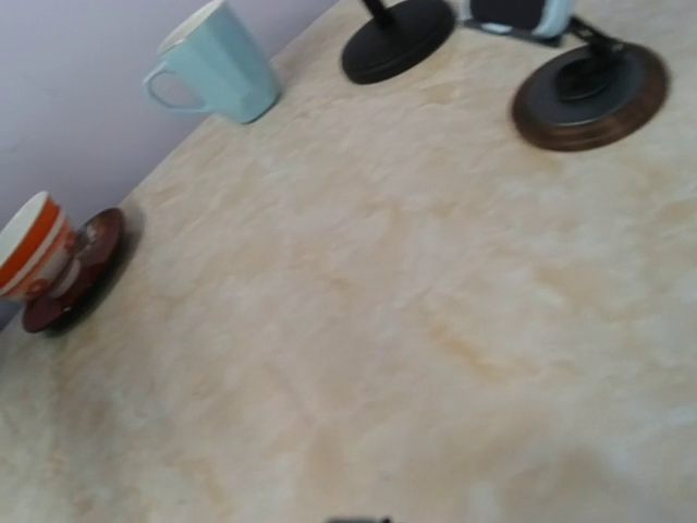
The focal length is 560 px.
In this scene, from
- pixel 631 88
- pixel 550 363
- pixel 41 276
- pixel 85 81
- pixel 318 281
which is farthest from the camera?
pixel 85 81

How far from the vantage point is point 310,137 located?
45.6cm

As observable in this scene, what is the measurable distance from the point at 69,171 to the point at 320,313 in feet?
1.585

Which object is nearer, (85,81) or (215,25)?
(215,25)

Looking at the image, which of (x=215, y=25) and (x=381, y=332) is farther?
(x=215, y=25)

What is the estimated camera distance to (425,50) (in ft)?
1.414

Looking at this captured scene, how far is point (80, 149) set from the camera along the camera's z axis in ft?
2.087

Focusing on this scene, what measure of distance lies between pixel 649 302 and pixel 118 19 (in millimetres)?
627

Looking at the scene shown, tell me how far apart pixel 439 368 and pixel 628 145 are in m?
0.148

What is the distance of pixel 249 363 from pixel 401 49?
11.07 inches

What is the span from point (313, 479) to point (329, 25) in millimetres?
531

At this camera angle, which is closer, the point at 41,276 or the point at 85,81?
the point at 41,276

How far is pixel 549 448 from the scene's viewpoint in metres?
0.193

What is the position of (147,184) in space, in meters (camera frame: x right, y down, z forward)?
(-0.226, -0.090, 0.621)

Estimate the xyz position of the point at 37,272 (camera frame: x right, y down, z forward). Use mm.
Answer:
(-292, 10, 492)

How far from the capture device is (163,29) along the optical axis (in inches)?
24.58

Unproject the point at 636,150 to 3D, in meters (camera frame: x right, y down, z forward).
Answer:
(0.146, -0.055, 0.254)

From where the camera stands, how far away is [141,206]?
23.06 inches

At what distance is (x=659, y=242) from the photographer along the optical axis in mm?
218

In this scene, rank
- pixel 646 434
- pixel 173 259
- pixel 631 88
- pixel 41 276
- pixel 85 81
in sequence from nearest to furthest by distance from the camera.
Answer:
pixel 646 434 → pixel 631 88 → pixel 173 259 → pixel 41 276 → pixel 85 81

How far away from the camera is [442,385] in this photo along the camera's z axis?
23.8 cm

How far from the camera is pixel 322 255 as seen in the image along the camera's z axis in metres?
0.345

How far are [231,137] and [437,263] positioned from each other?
0.343 m
